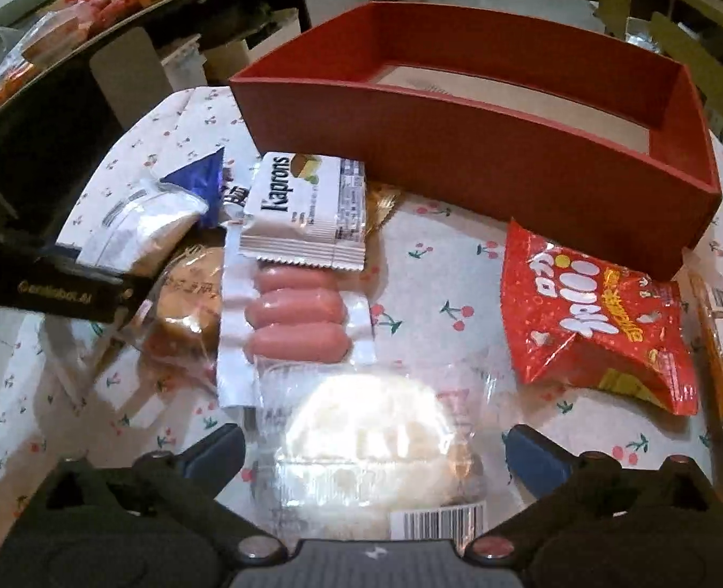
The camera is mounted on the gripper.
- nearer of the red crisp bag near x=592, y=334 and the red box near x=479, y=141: The red crisp bag
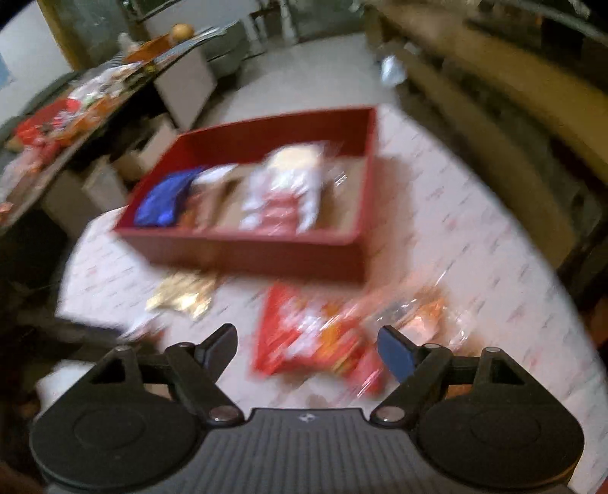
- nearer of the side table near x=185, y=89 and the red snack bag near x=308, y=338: The red snack bag
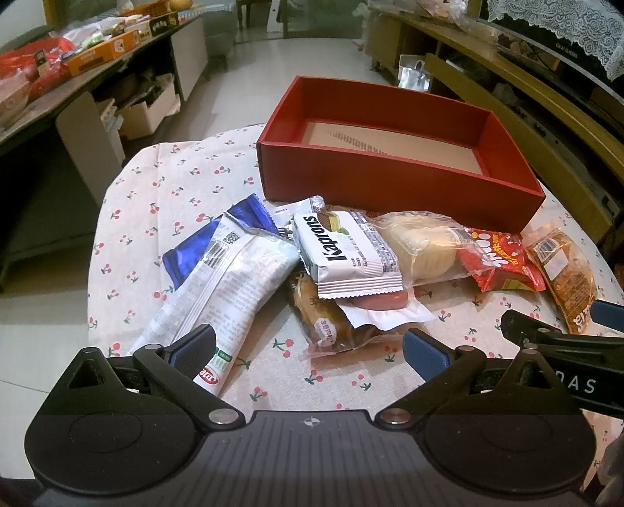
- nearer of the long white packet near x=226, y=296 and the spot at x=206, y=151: The long white packet near x=226, y=296
